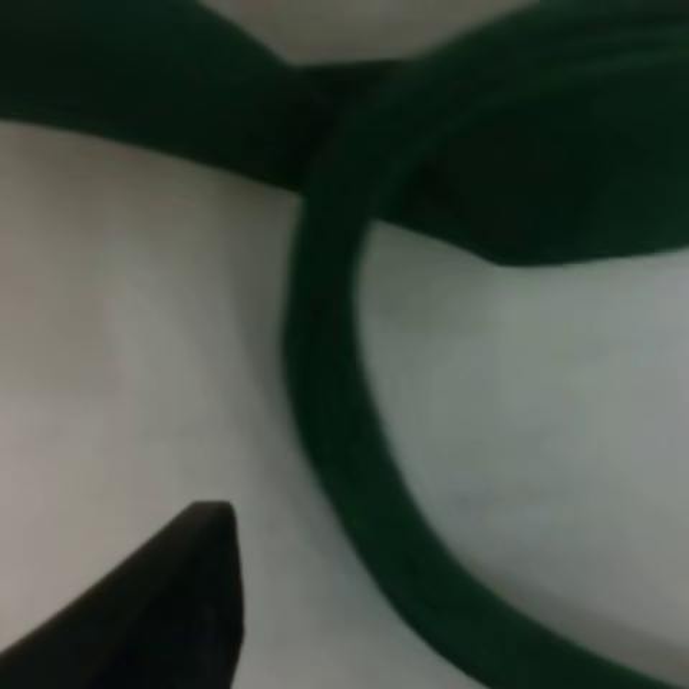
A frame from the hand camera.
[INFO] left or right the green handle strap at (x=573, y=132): right
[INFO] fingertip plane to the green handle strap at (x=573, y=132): 2.5 in
